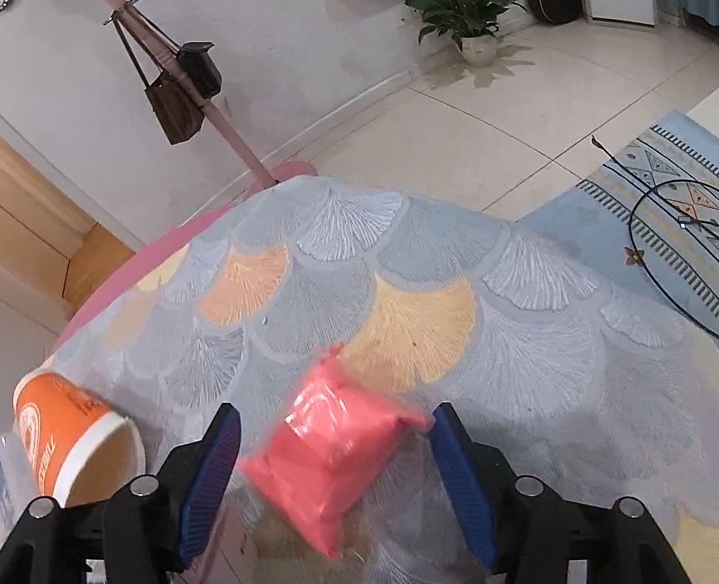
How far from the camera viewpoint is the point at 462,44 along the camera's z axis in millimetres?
1420

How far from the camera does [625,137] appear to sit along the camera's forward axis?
40.14 inches

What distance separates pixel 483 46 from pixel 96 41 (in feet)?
5.267

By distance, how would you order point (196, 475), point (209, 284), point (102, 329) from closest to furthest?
point (196, 475), point (209, 284), point (102, 329)

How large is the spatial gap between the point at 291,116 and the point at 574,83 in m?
1.265

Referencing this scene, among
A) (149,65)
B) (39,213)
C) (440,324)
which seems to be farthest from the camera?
(39,213)

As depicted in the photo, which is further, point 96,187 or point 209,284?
point 96,187

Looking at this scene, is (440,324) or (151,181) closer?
(440,324)

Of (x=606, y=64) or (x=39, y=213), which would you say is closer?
(x=606, y=64)

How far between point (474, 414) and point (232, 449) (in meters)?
0.078

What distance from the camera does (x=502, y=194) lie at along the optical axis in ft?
3.581

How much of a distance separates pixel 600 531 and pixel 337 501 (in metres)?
0.077

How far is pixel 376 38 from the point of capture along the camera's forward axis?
1.414 m

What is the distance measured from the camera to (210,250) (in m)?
0.214

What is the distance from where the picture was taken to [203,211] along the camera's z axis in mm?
1615

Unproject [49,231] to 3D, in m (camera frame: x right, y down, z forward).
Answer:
(-2.493, -0.557, 2.262)

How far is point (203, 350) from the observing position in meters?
0.178

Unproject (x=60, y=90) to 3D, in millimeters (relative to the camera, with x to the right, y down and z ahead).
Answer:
(-1111, -809, 929)

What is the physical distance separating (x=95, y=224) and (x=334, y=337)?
3.305 meters

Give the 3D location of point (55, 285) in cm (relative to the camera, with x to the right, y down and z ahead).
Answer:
(-227.1, -10.3, 215.1)

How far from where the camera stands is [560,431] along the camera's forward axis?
0.102 m

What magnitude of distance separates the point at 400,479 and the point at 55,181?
5.693ft

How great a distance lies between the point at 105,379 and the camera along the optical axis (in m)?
0.203
